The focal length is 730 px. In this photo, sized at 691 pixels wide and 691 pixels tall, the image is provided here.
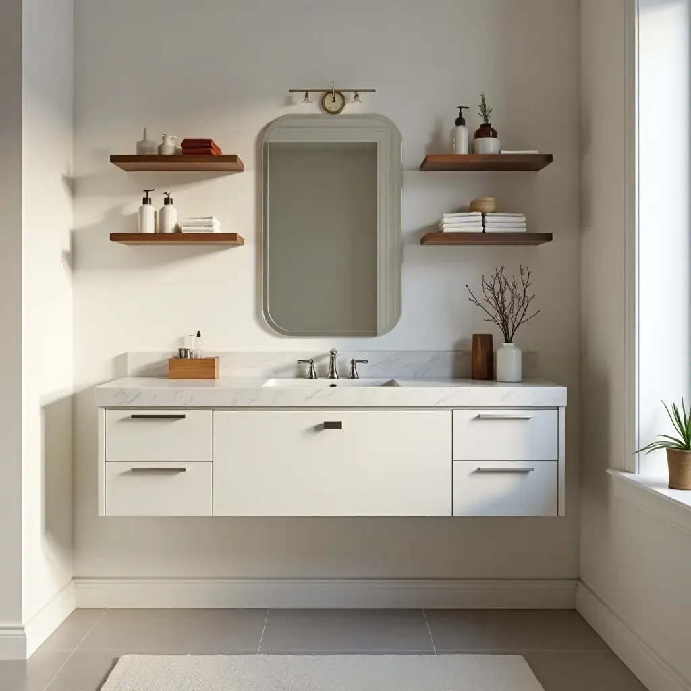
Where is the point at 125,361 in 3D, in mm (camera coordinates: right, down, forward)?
(-955, 69, 3154)

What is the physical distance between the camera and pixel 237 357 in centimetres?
315

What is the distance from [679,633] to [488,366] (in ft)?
4.03

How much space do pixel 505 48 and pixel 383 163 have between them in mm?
722

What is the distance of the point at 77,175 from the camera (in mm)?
3141

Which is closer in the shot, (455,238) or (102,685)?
(102,685)

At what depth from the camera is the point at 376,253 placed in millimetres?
3150

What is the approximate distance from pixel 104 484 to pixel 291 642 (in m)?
0.92

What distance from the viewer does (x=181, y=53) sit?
3131 mm

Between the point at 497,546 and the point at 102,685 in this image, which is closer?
the point at 102,685

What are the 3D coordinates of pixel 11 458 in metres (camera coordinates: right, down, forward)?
(-1.22, 0.41, 2.65)

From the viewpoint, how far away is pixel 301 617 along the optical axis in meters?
3.01

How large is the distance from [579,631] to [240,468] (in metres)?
1.49

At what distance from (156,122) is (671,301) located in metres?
2.20

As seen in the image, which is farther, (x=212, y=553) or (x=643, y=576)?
(x=212, y=553)

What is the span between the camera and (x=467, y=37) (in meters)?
3.13

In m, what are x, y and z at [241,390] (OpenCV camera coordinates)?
(-0.38, 0.17, 2.69)

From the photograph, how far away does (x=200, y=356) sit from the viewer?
3.06 m

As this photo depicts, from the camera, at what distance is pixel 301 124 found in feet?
10.3

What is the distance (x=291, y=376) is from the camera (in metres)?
3.15

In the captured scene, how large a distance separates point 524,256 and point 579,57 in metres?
0.88
